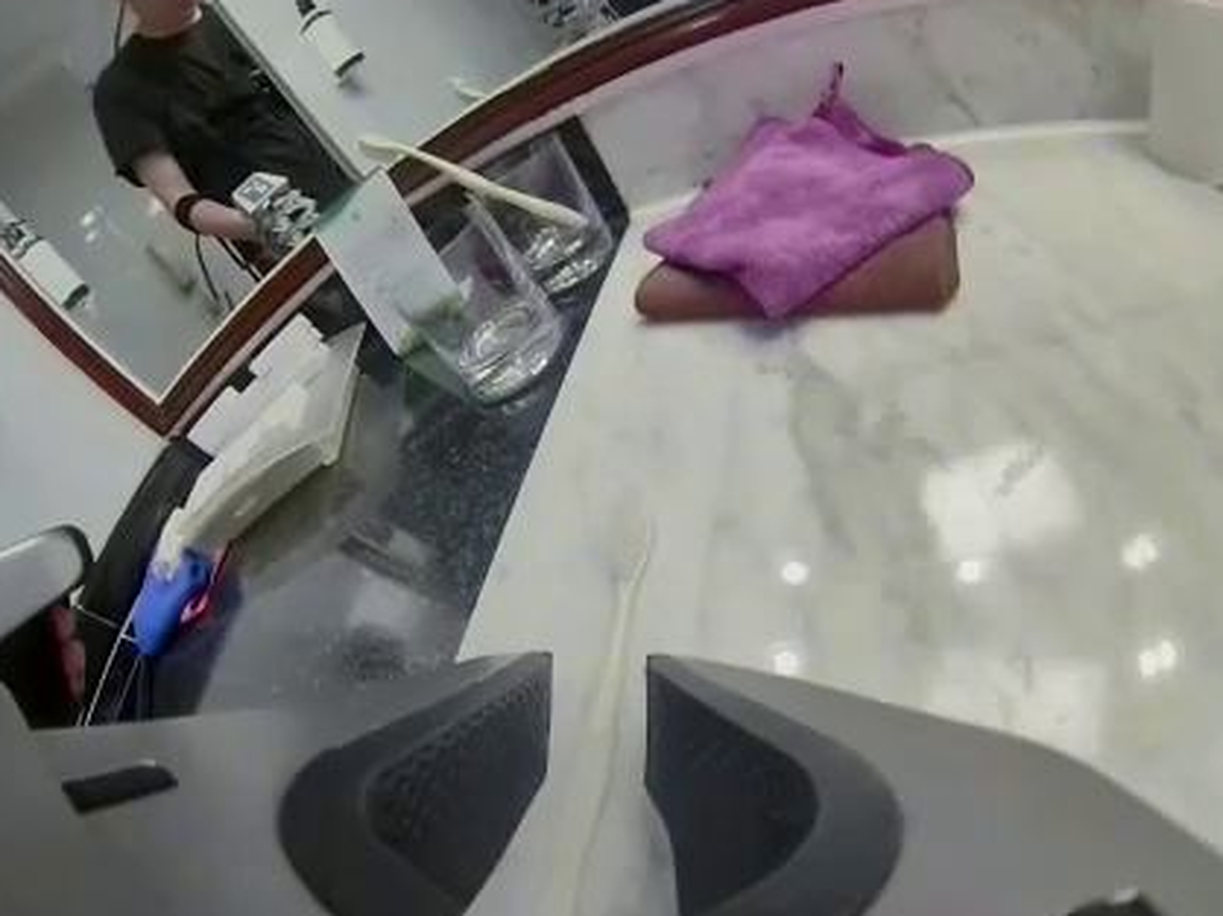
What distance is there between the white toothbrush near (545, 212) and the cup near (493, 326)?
They're about 10.8 cm apart.
